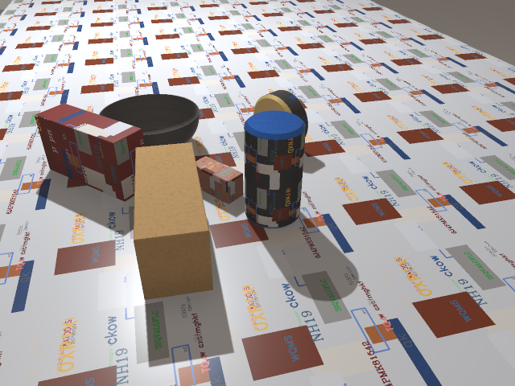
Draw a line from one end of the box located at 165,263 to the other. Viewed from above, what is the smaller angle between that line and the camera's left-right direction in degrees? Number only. 78
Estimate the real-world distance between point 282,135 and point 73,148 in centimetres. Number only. 28.2
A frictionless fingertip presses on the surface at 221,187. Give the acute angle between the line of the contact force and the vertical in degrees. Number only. 90
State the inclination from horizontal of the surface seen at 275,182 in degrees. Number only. 90
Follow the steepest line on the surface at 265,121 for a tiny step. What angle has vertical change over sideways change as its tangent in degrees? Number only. 0
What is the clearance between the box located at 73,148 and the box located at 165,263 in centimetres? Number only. 1.6
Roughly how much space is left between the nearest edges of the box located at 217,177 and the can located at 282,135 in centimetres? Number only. 2.0
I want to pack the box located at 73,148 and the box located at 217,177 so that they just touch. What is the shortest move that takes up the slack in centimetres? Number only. 5.5
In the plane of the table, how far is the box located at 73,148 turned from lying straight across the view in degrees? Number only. 32
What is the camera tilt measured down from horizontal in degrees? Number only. 34
